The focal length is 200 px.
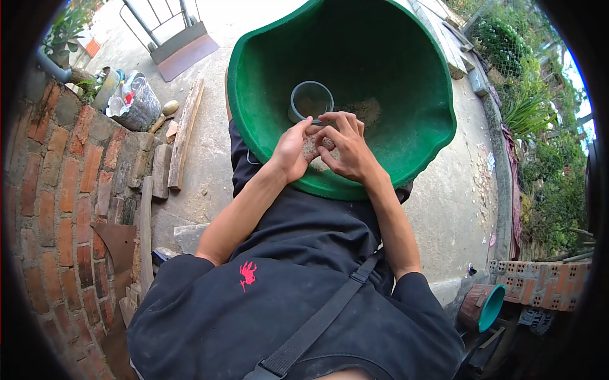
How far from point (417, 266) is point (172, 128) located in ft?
3.823

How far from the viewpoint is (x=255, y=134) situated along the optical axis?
35.5 cm

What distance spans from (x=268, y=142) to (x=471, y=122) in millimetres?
1734

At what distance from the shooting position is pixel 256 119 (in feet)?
1.248

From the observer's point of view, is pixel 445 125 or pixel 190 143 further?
pixel 190 143

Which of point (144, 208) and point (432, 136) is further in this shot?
point (144, 208)

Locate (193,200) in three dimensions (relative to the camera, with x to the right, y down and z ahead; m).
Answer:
(-0.529, 0.055, 0.840)

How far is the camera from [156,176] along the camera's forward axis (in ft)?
2.470

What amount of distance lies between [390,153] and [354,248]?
0.251 metres

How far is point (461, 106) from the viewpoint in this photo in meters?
1.123

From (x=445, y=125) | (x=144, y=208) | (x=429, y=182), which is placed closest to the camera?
(x=445, y=125)

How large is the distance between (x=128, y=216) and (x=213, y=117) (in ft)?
2.294

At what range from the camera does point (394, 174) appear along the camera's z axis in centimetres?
39.1

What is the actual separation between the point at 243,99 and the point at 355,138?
22.6 centimetres

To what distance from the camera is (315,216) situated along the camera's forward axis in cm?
33.8

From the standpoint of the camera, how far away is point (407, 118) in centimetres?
42.4

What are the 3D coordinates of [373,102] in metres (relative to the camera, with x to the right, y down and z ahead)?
(0.197, -0.243, 0.482)

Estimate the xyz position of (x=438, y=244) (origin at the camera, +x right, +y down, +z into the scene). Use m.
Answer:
(0.806, 0.330, 0.915)

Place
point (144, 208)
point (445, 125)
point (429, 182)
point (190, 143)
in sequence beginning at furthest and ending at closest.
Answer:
1. point (429, 182)
2. point (190, 143)
3. point (144, 208)
4. point (445, 125)

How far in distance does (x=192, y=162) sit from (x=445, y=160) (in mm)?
1486

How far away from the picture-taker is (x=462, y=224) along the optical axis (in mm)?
947

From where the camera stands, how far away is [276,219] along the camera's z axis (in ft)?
1.128

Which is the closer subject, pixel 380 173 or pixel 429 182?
pixel 380 173
